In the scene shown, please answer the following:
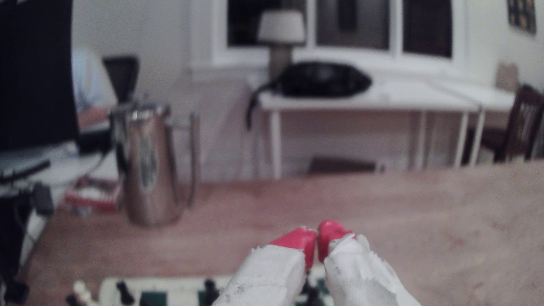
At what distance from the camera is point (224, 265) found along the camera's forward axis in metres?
0.415

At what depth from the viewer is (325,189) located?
591 mm

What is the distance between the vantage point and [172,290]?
0.365 m

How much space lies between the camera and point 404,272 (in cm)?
40.5

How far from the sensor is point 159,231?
1.531 feet

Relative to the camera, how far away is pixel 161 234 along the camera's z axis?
46.2 cm

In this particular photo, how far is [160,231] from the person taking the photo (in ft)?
1.532
